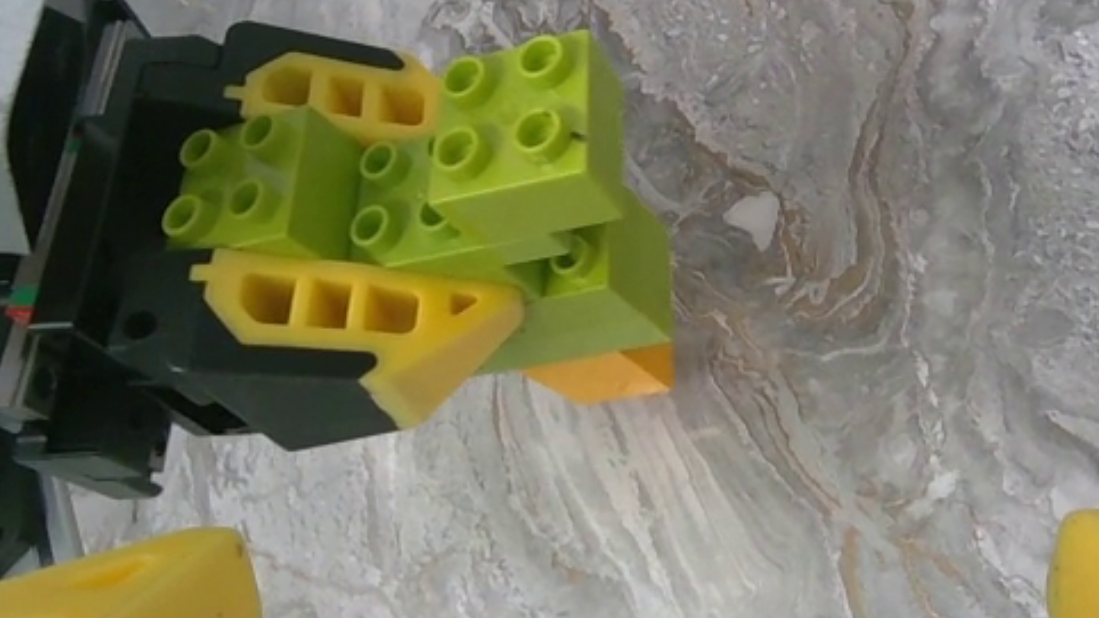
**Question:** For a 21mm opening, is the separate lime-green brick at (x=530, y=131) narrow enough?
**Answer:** no

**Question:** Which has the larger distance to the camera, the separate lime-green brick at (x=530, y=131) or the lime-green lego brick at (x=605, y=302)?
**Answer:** lime-green lego brick

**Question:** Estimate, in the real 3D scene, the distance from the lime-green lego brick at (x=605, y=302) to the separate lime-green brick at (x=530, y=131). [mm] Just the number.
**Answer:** 53

